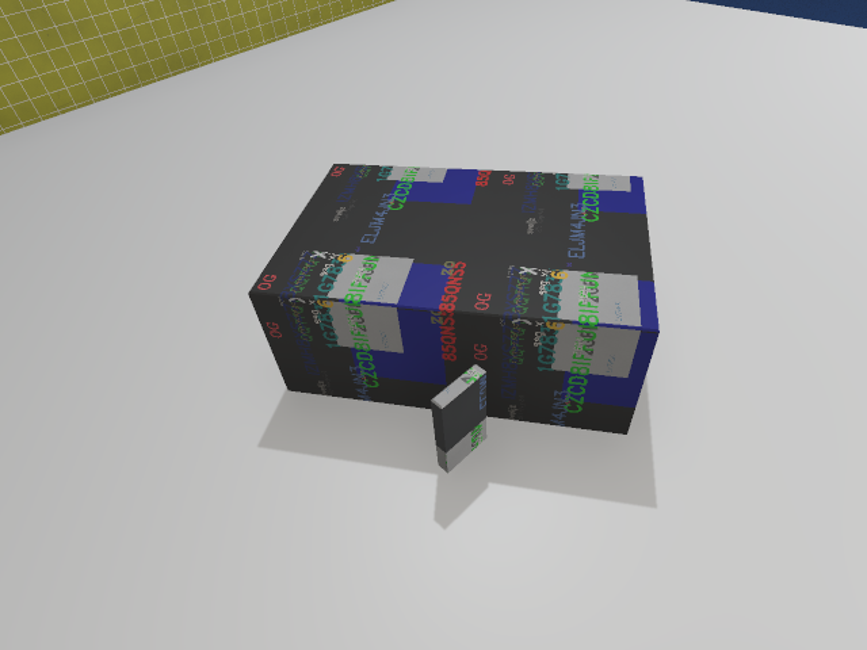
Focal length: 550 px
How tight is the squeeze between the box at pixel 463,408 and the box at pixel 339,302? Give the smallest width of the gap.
roughly 0.9 cm
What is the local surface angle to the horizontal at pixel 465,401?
roughly 90°
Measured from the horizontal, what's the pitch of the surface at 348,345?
roughly 90°
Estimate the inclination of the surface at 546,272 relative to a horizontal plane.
roughly 0°
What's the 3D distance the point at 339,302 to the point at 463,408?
roughly 7.3 cm
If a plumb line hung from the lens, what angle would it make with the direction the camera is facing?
roughly 45°
